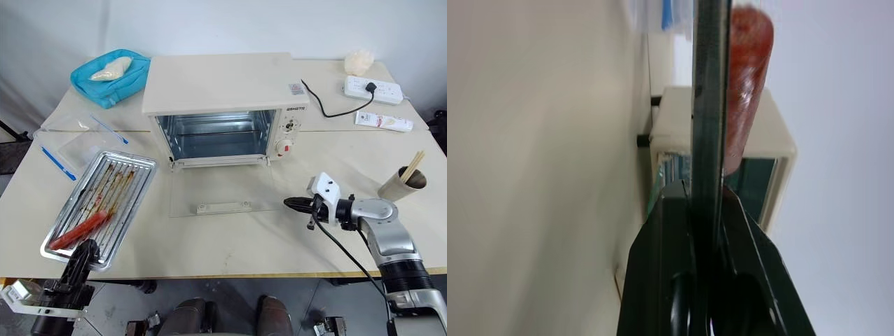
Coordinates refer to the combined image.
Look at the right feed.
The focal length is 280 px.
Operator: How distant is the surface at column 716, row 220 from the surface at column 677, row 205? I need it in cm. No need to be exact.
Robot: 1 cm.
Operator: Which lies at the greater depth: the surface at column 716, row 220 or the surface at column 660, row 138?
Robot: The surface at column 660, row 138.
Operator: How much distance separates the camera from the surface at column 705, row 212? I need it in cm. No need to be exact.
Robot: 6 cm.
Operator: How much distance separates the camera from the surface at column 710, row 43? I need it in cm. No need to be exact.
Robot: 6 cm.
Operator: How far do you reckon the surface at column 705, row 212 is from the surface at column 710, row 43? I need it in cm. No need to be exact.
Robot: 4 cm.
